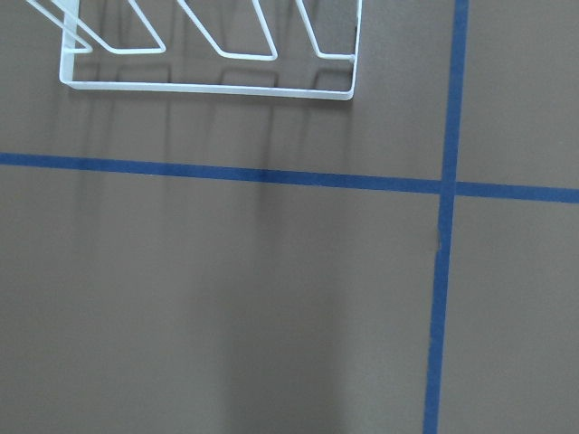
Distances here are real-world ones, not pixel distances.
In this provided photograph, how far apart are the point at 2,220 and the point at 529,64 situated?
1.390 feet

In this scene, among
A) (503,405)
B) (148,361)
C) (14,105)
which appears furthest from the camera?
(14,105)

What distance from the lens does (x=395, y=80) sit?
0.998 feet

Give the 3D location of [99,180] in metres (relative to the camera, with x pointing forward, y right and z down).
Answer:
(0.333, -0.153, -0.028)

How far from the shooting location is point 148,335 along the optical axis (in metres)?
0.324

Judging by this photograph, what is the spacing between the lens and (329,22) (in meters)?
0.312

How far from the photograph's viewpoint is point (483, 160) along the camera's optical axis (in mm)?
296

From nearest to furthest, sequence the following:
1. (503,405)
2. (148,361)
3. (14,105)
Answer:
(503,405)
(148,361)
(14,105)

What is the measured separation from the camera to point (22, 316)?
1.112 feet

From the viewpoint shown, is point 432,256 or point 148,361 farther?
point 148,361

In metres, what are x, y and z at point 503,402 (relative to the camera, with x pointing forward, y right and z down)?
(0.290, 0.148, 0.130)

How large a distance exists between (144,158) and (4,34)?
165 mm

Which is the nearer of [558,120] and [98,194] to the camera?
[558,120]

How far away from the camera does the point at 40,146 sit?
341mm

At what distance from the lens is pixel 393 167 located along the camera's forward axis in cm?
30.4

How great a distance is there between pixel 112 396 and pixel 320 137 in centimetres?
25.7

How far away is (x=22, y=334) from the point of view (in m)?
0.338

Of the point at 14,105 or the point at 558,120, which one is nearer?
the point at 558,120

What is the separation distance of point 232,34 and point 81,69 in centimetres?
12.5

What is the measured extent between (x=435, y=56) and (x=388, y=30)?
3.9cm

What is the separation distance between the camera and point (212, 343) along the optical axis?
12.51 inches

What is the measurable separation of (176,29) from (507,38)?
24.6 centimetres

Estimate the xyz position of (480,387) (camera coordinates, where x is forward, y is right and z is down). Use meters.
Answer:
(0.292, 0.133, 0.120)
